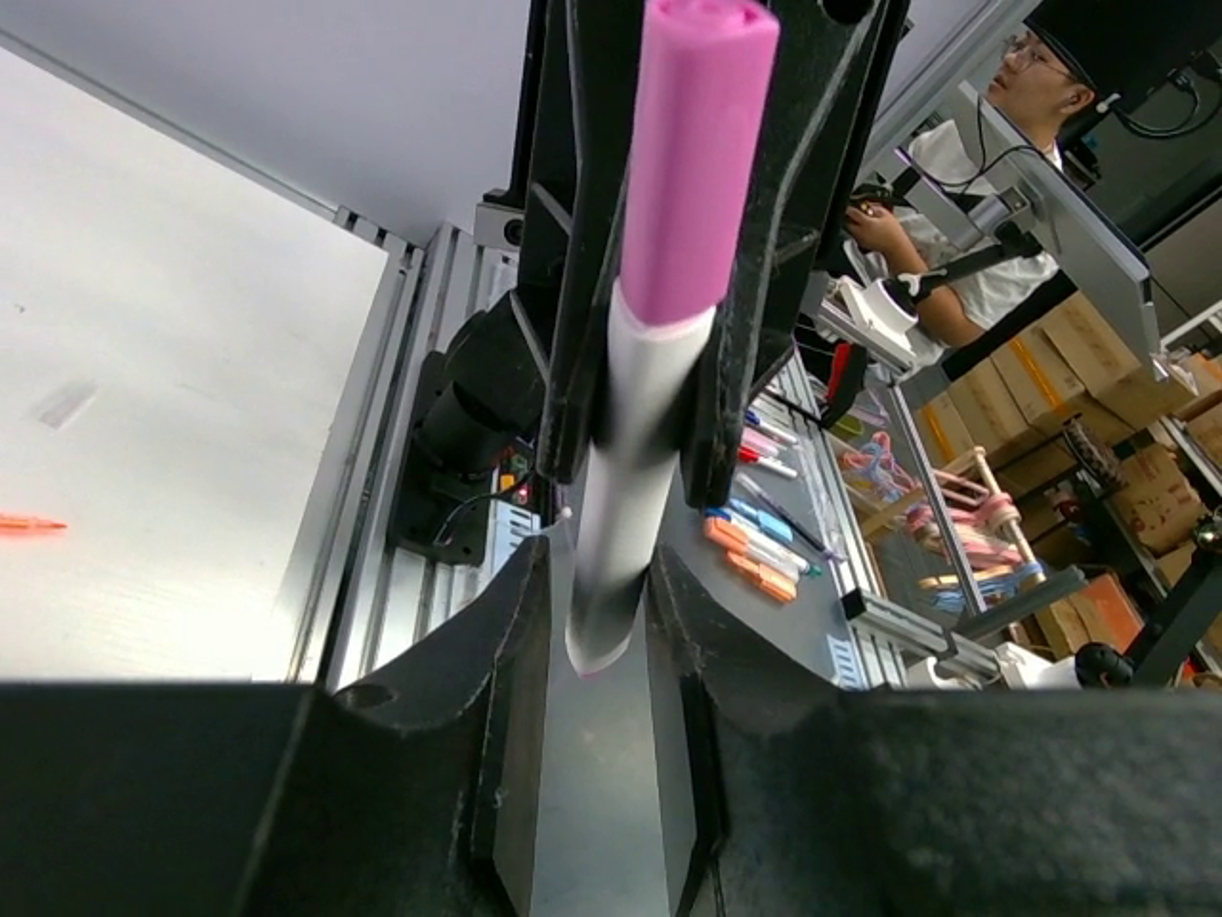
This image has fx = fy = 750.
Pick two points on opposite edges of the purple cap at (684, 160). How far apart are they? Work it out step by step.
Physical size ≈ 1.1 cm
Edges: (631, 155), (749, 168)
Apparent size = sqrt((749 - 631)^2 + (168 - 155)^2) = 119 px
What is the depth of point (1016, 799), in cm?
3.1
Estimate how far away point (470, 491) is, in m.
0.553
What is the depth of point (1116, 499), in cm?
350.3
